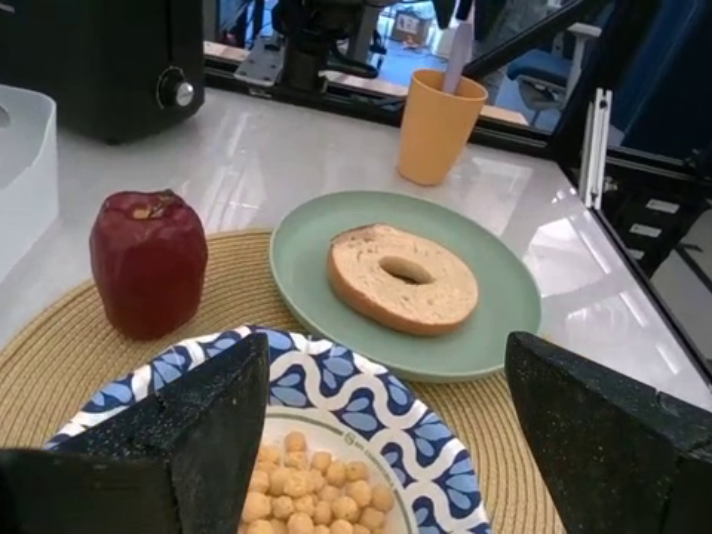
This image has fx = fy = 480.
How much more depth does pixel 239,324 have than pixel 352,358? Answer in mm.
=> Around 64 millimeters
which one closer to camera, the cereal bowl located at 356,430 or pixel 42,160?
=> The cereal bowl located at 356,430
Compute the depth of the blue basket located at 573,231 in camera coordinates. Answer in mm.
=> I'd need a view that shows the blue basket, and this one doesn't.
